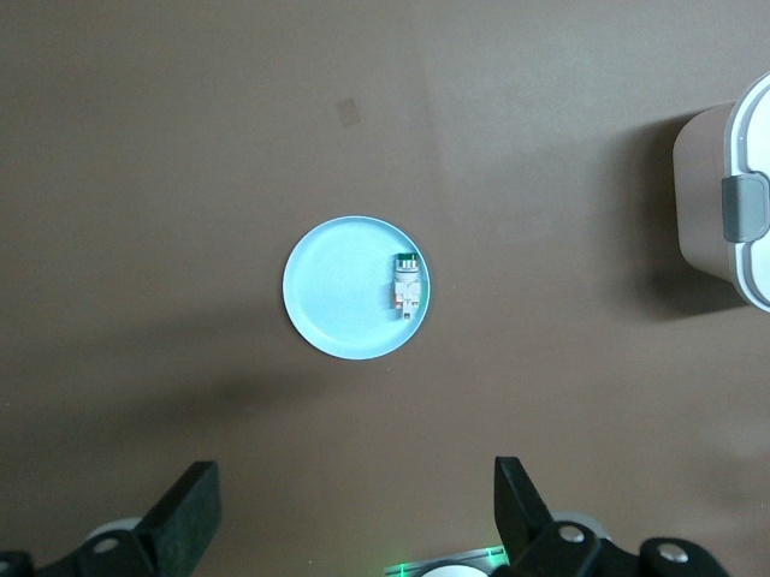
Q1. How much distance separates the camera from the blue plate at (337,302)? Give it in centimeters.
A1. 60.6 centimeters

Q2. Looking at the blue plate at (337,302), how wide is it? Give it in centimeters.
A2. 18.8 centimeters

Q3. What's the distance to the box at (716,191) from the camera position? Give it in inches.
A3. 18.5 inches

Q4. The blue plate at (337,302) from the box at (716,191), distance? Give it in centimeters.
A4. 43.8 centimeters

